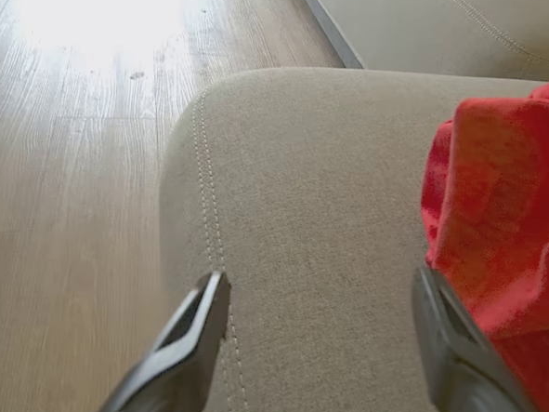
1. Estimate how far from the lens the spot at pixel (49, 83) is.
97.9 cm.
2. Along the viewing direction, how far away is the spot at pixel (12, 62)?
101.9 cm.
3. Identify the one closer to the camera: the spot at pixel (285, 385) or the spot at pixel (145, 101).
The spot at pixel (285, 385).
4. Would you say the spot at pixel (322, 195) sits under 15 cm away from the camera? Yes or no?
No.
